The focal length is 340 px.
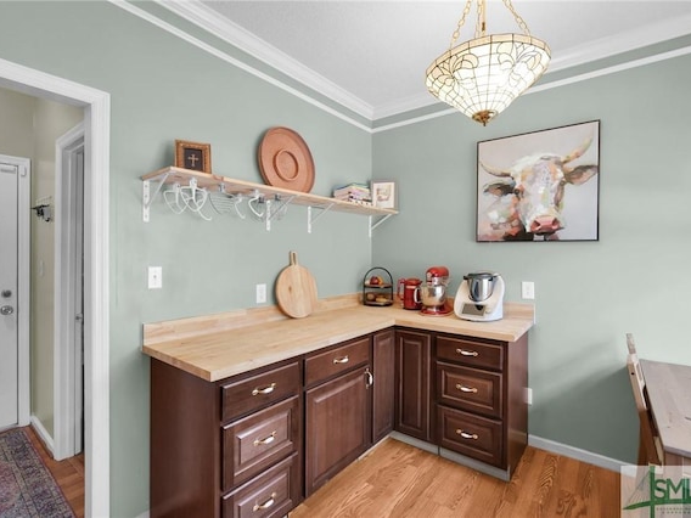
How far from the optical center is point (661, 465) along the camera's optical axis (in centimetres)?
101

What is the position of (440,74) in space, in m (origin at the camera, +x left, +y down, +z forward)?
(-0.36, -0.70, 1.28)

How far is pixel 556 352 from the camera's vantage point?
86.5 inches

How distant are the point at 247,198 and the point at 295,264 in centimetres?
55

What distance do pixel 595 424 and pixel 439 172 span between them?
2.02 m

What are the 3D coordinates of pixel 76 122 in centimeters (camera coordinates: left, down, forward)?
(160, -82, 209)

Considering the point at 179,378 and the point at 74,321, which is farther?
the point at 74,321

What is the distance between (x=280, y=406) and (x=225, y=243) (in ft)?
3.18

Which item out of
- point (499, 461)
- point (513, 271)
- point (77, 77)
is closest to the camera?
point (77, 77)

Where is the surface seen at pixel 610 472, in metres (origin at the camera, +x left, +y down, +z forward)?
(-1.60, 1.28, 2.00)

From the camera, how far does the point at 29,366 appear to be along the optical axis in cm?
271

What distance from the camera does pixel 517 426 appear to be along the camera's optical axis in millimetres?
2075

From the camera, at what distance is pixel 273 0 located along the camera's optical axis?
1756 mm

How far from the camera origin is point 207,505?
1.37m

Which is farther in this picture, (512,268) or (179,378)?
(512,268)

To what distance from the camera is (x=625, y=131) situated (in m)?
1.98

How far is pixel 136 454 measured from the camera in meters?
1.67

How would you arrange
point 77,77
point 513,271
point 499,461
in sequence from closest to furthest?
1. point 77,77
2. point 499,461
3. point 513,271

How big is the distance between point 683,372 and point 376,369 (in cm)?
154

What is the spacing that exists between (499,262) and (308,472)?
182 cm

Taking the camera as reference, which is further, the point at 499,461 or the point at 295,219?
the point at 295,219

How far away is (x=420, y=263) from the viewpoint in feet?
9.31

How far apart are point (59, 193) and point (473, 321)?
9.07ft
